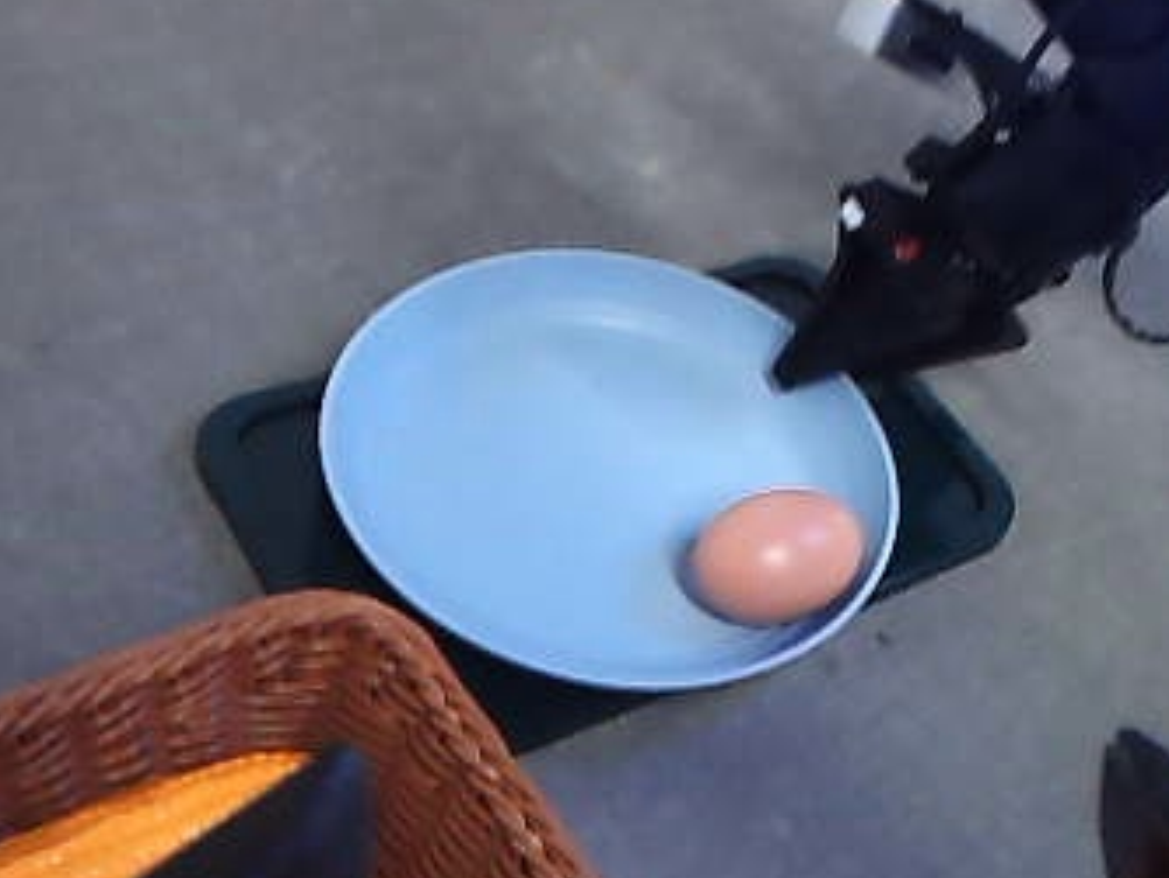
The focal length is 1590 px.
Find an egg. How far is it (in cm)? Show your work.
Position in the image: (778, 554)
Edge pixels: (687, 557), (862, 557)
Size in pixels = 862 - 687 = 175 px
Real size ≈ 6.0 cm
Depth = focal length × real size / size in pixels = 1590 × 6.0 / 175 = 54.5 cm
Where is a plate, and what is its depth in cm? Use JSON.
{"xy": [540, 418], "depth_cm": 59.4}
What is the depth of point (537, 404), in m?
0.600
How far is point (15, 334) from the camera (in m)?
0.570
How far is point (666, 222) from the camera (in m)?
0.699
